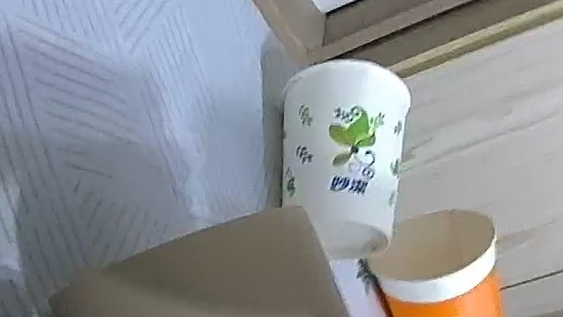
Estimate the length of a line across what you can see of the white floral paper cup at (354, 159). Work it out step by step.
Physical span: about 5.6 cm
Opposite edges: (283, 150), (399, 166)
Span in pixels = sqrt((399 - 283)^2 + (166 - 150)^2) = 117 px
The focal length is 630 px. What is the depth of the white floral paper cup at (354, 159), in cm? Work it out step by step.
Depth = focal length * physical span / span in pixels = 630 * 5.6 / 117 = 30.2 cm
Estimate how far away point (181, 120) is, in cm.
25.9
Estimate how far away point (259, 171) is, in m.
0.302
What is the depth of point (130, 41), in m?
0.244
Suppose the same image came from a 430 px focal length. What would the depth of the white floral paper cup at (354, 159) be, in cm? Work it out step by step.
Depth = focal length * physical span / span in pixels = 430 * 5.6 / 117 = 20.6 cm
